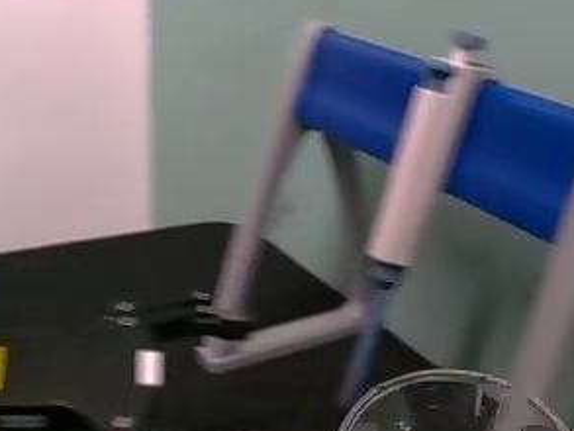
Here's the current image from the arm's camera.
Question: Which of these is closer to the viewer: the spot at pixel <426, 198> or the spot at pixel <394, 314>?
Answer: the spot at pixel <426, 198>

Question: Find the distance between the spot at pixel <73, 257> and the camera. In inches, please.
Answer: 31.1 inches

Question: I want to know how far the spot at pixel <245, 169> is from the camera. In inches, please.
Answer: 35.7 inches

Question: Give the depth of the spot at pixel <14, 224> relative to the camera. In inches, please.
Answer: 43.5 inches

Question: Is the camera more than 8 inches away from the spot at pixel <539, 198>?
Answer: yes

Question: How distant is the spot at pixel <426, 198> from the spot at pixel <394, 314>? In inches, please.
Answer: 10.9 inches

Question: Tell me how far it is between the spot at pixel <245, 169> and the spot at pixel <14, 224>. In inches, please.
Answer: 14.8 inches

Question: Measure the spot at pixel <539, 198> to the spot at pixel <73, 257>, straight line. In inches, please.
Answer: 20.7 inches

